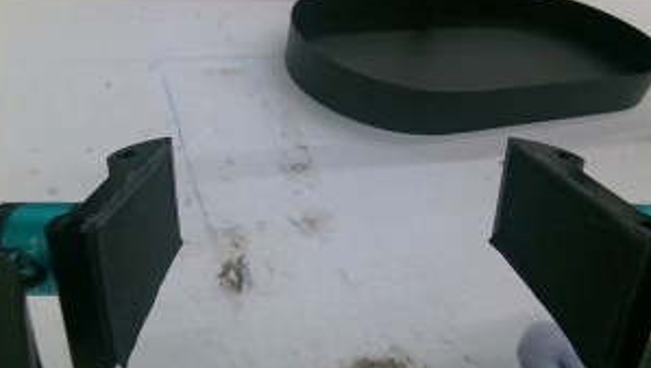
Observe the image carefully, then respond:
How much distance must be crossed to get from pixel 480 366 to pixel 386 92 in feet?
0.483

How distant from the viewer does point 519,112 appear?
29.7cm

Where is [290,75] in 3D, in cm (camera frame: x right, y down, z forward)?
(-2.3, -7.2, 30.8)

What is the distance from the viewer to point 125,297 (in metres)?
0.079

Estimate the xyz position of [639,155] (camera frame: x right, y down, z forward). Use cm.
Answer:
(19.5, -1.8, 30.5)

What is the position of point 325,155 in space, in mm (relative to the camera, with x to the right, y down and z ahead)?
(0, -15, 253)

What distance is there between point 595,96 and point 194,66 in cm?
26.5

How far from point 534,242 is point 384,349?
9.2 centimetres

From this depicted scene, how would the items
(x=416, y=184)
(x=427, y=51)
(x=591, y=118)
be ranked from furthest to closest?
(x=427, y=51), (x=591, y=118), (x=416, y=184)

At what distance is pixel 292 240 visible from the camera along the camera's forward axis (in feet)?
0.674

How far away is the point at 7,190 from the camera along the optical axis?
0.652 ft

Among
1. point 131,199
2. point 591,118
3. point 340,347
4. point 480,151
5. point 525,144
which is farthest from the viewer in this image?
point 591,118

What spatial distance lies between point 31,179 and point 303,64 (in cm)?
16.2

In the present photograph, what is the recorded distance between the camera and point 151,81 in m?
0.280

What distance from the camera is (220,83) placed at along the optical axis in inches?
11.44

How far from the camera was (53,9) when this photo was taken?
1.082 feet

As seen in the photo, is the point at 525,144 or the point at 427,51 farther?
the point at 427,51

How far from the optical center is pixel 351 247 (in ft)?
0.684

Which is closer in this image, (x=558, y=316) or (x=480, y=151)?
(x=558, y=316)

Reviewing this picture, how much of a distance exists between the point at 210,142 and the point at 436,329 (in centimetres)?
14.2

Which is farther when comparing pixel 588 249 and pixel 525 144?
pixel 525 144

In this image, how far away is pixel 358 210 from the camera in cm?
22.6

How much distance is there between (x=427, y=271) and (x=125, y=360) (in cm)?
14.8
